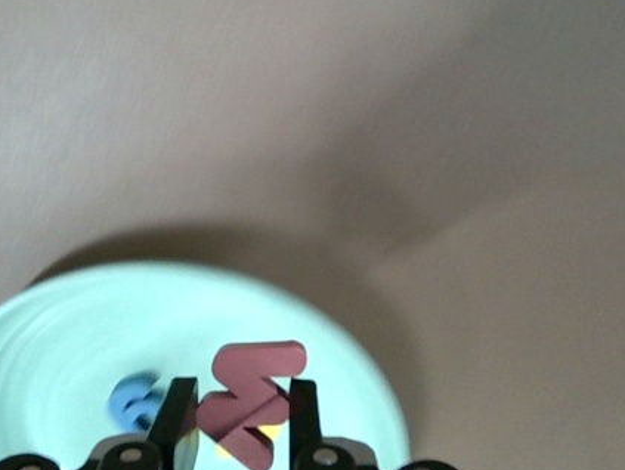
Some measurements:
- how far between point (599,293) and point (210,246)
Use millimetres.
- Straight line: 162 mm.
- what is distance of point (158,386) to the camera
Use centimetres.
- I'd say 24.5 cm.
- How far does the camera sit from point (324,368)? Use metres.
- The depth is 0.241 m.
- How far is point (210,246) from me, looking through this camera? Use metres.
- Looks like 0.227 m.
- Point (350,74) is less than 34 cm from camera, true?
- Yes.
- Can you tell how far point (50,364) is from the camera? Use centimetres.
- Roughly 23.9 cm.
